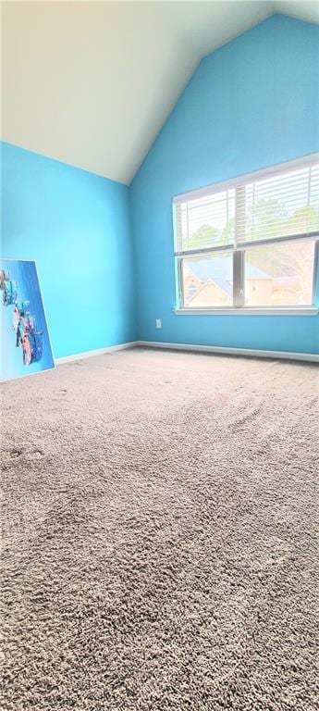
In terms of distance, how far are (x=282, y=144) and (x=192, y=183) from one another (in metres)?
0.98

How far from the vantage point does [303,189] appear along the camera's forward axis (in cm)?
260

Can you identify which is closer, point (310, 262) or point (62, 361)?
point (310, 262)

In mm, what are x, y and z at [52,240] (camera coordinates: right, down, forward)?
(-1133, -1216, 3051)

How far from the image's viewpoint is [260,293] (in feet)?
9.98

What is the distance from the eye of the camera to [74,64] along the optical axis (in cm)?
237

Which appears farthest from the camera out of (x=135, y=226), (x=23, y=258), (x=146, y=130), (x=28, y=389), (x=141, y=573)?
(x=135, y=226)

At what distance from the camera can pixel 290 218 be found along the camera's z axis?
2689mm

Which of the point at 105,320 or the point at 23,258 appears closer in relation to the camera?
the point at 23,258

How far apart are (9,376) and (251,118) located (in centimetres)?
331

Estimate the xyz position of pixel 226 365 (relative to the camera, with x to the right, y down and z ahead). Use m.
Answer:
(0.66, 0.09, 2.82)

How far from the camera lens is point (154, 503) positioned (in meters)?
1.04

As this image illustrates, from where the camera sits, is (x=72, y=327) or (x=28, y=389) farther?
(x=72, y=327)

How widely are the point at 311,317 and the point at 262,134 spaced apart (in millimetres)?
1760

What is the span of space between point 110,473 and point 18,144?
9.96 feet

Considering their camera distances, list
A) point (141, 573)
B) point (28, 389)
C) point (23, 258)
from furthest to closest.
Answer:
point (23, 258), point (28, 389), point (141, 573)

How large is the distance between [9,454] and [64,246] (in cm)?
246

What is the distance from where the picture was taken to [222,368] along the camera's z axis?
269cm

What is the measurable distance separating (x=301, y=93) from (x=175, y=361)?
8.47ft

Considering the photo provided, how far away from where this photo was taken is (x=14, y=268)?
2.73 meters

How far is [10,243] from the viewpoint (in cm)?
271

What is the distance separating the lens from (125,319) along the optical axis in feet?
13.2

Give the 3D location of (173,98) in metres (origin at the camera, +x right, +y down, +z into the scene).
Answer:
(0.15, -2.84, 3.20)
